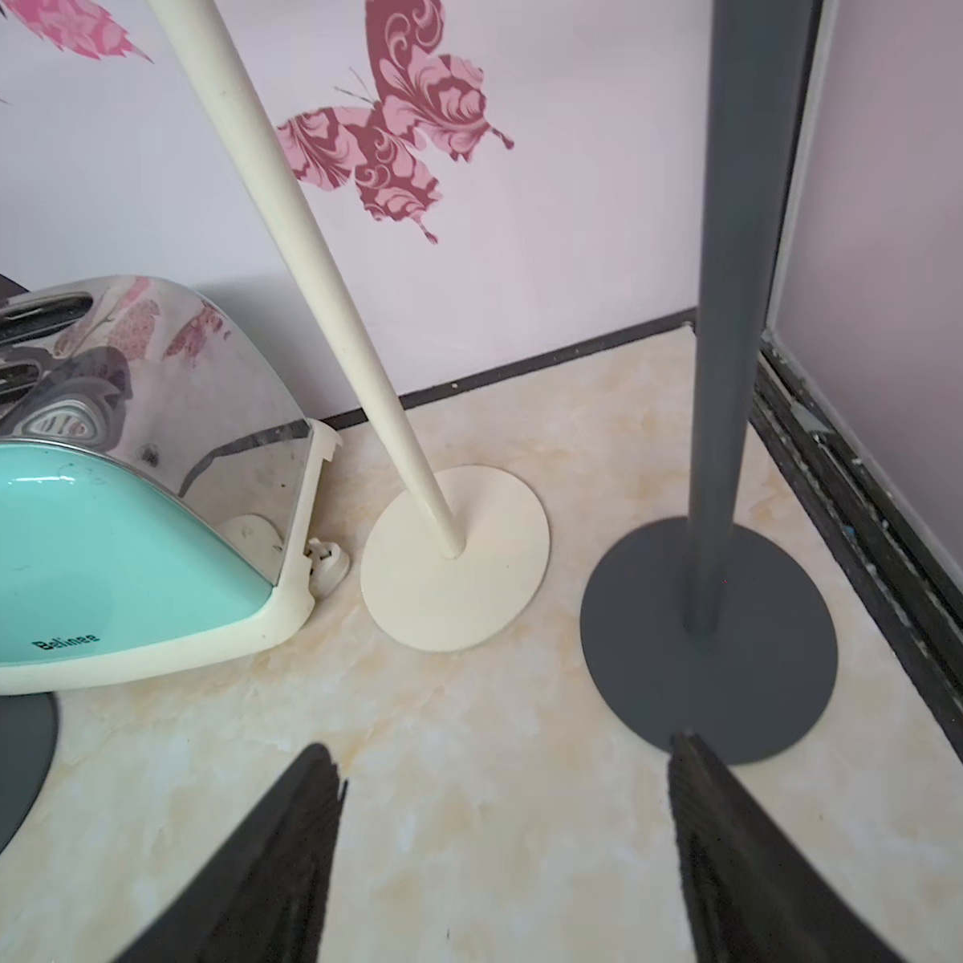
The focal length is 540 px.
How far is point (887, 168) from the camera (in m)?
0.324
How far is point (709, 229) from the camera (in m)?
0.148
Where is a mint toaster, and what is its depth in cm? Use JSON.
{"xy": [42, 509], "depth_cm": 25.9}
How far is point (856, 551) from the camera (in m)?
0.341
